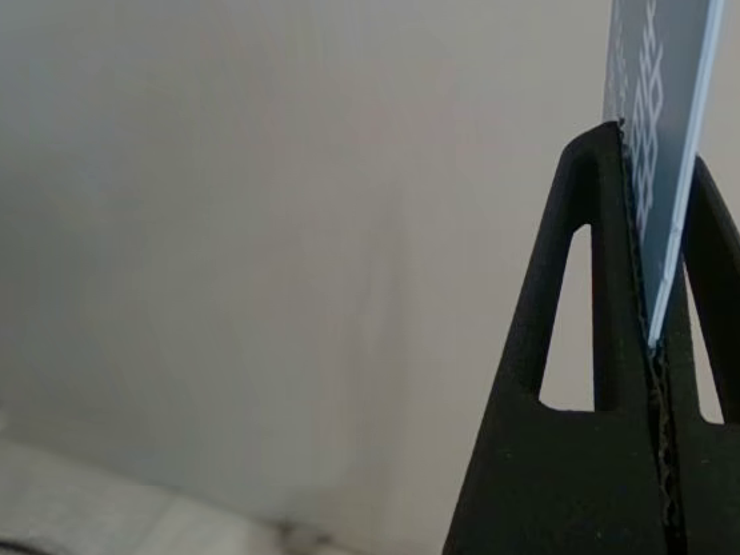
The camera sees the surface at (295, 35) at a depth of 44.8 cm.
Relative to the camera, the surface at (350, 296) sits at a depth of 59.5 cm.
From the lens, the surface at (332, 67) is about 45.3 cm away.
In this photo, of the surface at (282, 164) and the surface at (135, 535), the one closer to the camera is the surface at (282, 164).
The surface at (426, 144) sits 46.6 cm from the camera.
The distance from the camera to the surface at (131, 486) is 94.9 cm.
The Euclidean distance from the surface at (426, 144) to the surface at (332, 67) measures 6.3 cm.
